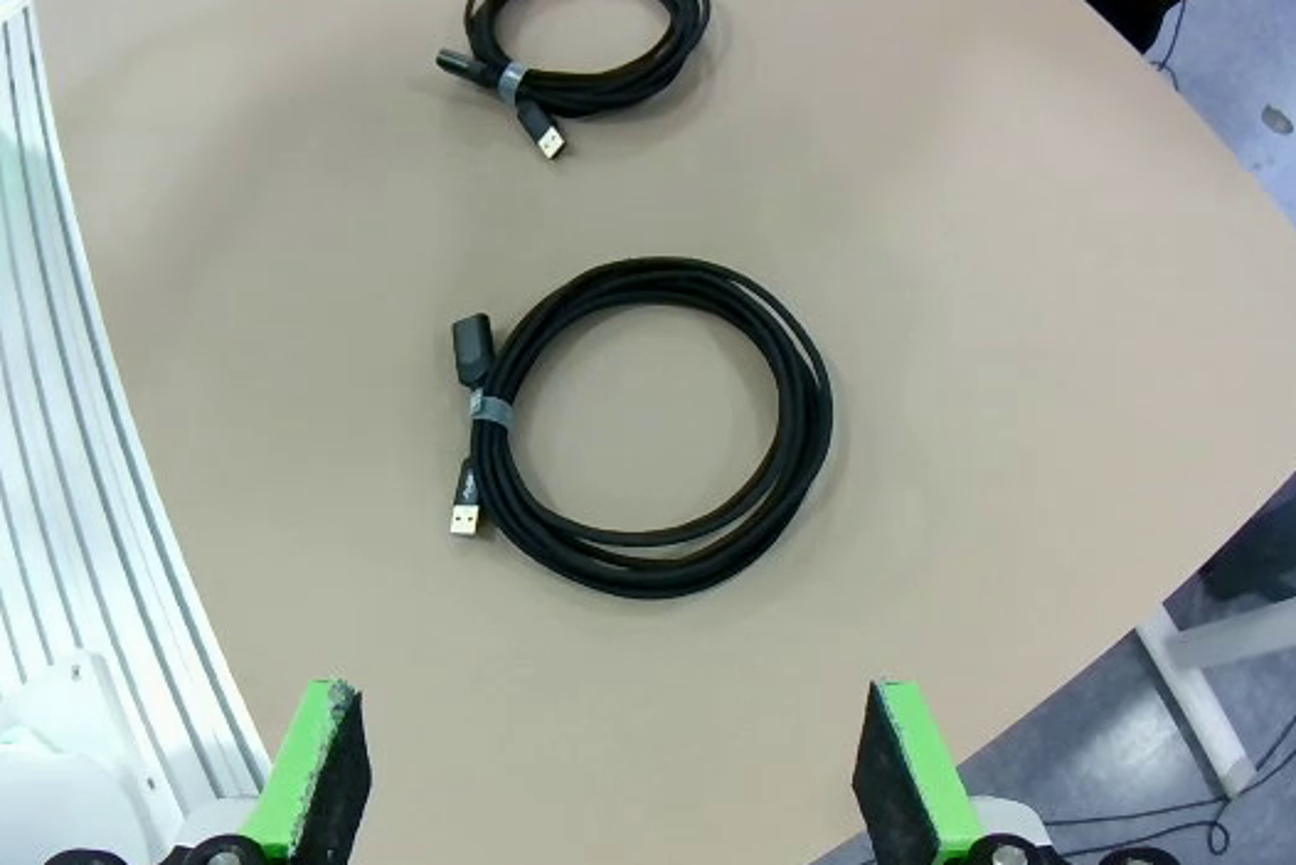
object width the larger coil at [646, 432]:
144 mm
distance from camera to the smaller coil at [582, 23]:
461 mm
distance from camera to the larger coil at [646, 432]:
387 mm
